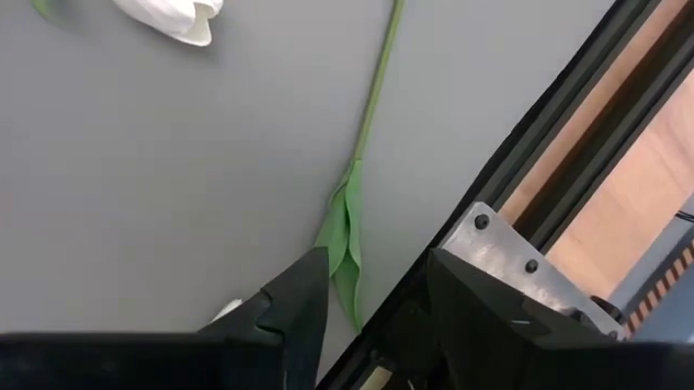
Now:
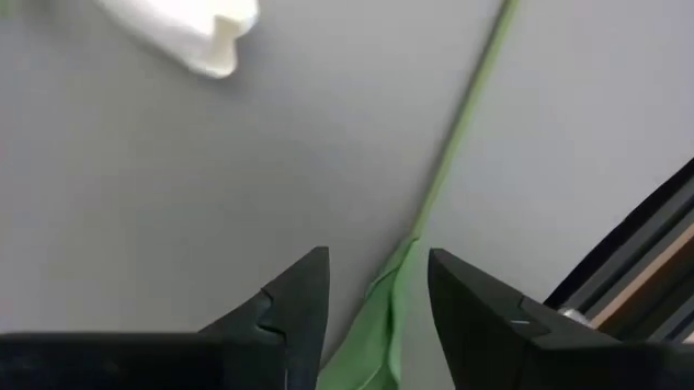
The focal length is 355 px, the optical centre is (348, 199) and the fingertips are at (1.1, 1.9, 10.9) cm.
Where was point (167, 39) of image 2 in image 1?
[162, 21]
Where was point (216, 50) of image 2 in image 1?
[197, 28]
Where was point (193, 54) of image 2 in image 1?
[180, 31]
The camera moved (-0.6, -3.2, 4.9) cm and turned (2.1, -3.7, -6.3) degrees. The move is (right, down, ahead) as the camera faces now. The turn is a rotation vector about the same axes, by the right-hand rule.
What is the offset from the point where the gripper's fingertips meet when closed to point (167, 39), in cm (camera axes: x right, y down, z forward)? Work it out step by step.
Same point in image 1: (162, 21)
Lens distortion: small
With the camera's turn undone = (162, 21) rotated by (-2.1, 3.7, 6.3) degrees = (212, 25)
Parallax in x = 212 − 167 = 45 px
Pixels from centre = 212 − 348 = -136 px
Depth = (focal length × move right − pixels from centre × move ahead) ÷ parallax = (355 × (-0.6) − (-136) × 4.9) ÷ 45 = (-213 − (-666.4)) ÷ 45 = 453.4 ÷ 45 = 10.1 cm
Right of the camera = (x − centre x) × depth ÷ focal length = (167 − 348) × 10.1 ÷ 355 = -5.1 cm
Down from the camera = (y − centre y) × depth ÷ focal length = (39 − 199) × 10.1 ÷ 355 = -4.6 cm
From the fingertips = (right, down, depth) − fingertips = (-5.1, -4.6, 10.1) − (1.1, 1.9, 10.9) = (-6.2, -6.5, -0.8) cm
Between the fingers? no
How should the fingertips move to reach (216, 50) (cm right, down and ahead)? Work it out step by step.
Same point in image 1: (197, 28)
Lens distortion: small
With the camera's turn undone = (197, 28) rotated by (-2.1, 3.7, 6.3) degrees = (244, 34)
Parallax in x = 244 − 216 = 28 px
Pixels from centre = 244 − 348 = -104 px
Depth = (focal length × move right − pixels from centre × move ahead) ÷ parallax = (355 × (-0.6) − (-104) × 4.9) ÷ 28 = (-213 − (-509.6)) ÷ 28 = 296.6 ÷ 28 = 10.6 cm
Right of the camera = (x − centre x) × depth ÷ focal length = (216 − 348) × 10.6 ÷ 355 = -3.9 cm
Down from the camera = (y − centre y) × depth ÷ focal length = (50 − 199) × 10.6 ÷ 355 = -4.4 cm
From the fingertips = (right, down, depth) − fingertips = (-3.9, -4.4, 10.6) − (1.1, 1.9, 10.9) = (-5.0, -6.3, -0.3) cm
Between the fingers? no
